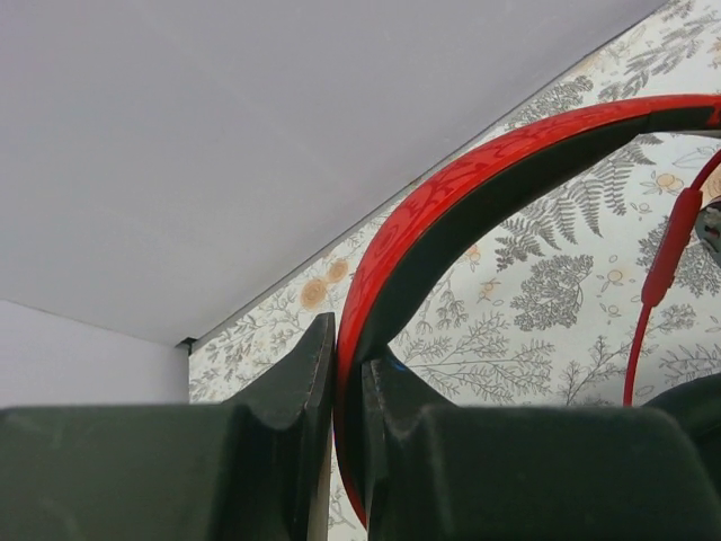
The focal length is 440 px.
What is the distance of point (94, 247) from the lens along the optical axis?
49.1 centimetres

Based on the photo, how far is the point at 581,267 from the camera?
338 mm

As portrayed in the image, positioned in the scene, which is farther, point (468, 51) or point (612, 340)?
point (468, 51)

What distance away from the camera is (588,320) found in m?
0.320

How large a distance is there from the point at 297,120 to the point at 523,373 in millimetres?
303

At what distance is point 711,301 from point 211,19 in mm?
410

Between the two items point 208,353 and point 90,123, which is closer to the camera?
point 90,123

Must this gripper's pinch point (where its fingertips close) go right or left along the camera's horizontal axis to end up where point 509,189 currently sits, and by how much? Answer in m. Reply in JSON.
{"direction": "right", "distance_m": 0.039}

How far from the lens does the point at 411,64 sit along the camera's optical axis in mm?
405

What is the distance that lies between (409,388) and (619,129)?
0.251 feet

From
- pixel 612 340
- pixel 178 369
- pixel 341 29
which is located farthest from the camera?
pixel 178 369

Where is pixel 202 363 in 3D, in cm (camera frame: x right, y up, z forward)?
(-20.5, -12.2, 60.6)

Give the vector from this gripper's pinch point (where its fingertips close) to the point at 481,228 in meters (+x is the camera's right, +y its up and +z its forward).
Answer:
(0.033, 0.029, -0.042)

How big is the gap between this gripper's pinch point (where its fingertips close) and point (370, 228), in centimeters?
36.0

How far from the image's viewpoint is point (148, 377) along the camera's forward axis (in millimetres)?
609

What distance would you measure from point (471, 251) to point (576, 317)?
11.1cm

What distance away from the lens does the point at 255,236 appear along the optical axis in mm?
529

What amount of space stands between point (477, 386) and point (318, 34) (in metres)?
0.319

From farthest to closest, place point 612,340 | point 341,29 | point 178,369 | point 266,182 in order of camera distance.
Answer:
point 178,369 > point 266,182 > point 341,29 > point 612,340

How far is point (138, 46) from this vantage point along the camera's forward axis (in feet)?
1.145

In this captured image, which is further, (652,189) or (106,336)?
(106,336)

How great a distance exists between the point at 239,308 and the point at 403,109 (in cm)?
35.1

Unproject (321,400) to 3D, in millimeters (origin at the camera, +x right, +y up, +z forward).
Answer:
(-6, -25, 86)

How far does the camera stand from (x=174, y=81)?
1.231 feet

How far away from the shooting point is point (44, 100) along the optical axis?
365 mm

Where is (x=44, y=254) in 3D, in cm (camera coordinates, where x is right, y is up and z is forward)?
(-34.0, 2.3, 48.3)

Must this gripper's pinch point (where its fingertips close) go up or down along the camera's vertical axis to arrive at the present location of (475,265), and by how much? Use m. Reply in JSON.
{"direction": "up", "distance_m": 0.026}
